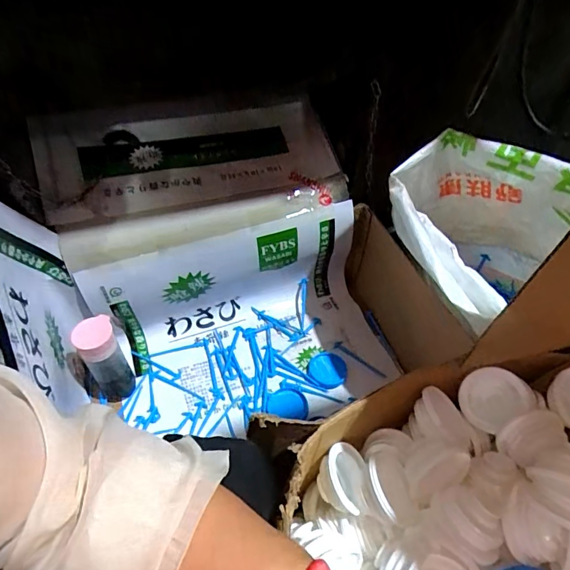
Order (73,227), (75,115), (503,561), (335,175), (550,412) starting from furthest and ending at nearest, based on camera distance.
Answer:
(335,175) → (73,227) → (75,115) → (550,412) → (503,561)

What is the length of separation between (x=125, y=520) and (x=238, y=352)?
0.64 meters

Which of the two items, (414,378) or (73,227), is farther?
(73,227)

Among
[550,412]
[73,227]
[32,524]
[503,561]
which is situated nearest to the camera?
[32,524]

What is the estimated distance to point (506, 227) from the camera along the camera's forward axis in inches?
35.15

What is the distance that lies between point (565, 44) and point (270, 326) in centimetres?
82.7

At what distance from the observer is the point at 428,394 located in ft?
1.58

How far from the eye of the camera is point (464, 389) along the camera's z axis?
51.0 cm

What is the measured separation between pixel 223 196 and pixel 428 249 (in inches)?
14.87

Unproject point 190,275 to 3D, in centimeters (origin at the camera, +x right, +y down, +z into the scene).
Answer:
(-18.1, -1.8, 79.8)

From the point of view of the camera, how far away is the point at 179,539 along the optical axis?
0.26 meters

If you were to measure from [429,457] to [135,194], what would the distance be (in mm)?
610

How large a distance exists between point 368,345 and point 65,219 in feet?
2.10

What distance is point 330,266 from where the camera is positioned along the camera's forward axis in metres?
0.97

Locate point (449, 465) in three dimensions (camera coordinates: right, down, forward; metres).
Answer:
(0.172, 0.190, 0.438)

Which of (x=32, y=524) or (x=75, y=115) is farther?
(x=75, y=115)

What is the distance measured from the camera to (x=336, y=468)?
0.47 m

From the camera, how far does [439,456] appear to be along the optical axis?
16.81 inches

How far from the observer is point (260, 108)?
82.5 cm

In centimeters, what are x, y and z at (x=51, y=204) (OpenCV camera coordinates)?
(-37.3, -12.9, 66.7)

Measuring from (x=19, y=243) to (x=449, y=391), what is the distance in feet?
2.11

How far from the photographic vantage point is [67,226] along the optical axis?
0.69m

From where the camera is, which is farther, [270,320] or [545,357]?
[270,320]
